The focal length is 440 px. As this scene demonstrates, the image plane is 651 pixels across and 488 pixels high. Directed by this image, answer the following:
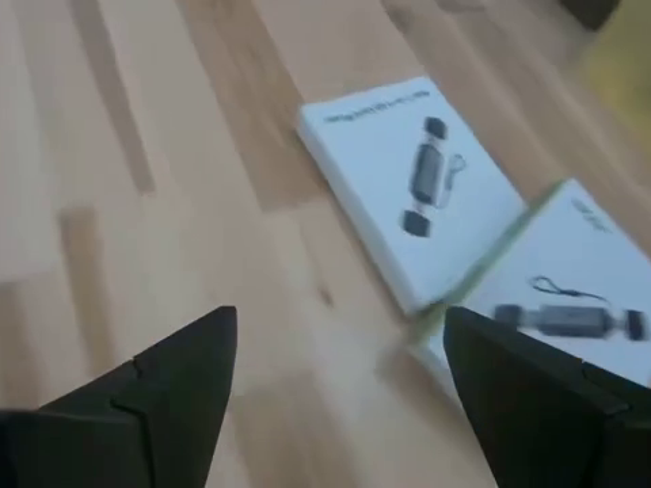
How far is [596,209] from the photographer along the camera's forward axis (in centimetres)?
21.0

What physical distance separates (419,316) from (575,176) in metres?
0.146

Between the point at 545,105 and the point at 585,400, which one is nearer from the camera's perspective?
the point at 585,400

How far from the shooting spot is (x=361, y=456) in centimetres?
17.1

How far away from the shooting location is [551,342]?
181mm

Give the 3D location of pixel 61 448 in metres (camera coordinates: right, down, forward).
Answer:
(-0.025, 0.019, 0.040)

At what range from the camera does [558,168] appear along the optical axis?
267 millimetres

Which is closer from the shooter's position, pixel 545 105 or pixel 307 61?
pixel 307 61

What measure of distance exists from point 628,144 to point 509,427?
0.280m

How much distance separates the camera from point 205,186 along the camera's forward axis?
8.24 inches

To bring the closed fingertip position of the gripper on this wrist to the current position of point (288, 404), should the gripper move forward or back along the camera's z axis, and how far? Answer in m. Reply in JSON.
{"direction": "forward", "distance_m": 0.063}

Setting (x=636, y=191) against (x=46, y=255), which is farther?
(x=636, y=191)

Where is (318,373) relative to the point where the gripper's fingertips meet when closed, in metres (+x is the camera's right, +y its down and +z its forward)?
(-0.008, 0.034, 0.072)

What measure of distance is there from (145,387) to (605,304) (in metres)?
0.196

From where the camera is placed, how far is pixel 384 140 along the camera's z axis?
0.735ft

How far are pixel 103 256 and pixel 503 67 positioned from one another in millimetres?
273

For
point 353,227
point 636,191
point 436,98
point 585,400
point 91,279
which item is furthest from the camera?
point 636,191

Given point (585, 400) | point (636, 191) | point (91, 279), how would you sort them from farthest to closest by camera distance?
point (636, 191)
point (91, 279)
point (585, 400)

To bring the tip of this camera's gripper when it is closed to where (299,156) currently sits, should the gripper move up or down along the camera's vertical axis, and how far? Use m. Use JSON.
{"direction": "up", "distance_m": 0.065}

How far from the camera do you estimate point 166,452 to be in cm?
6.4

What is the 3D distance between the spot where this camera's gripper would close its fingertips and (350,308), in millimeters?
88

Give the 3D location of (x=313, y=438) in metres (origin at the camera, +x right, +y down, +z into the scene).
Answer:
(-0.005, 0.075, 0.169)

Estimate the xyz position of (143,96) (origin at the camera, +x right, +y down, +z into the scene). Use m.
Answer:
(-0.096, -0.077, 0.226)

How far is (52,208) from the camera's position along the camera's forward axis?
18.7cm

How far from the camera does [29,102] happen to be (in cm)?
20.9

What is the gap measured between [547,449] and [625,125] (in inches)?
11.78

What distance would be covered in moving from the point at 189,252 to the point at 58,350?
0.063 metres
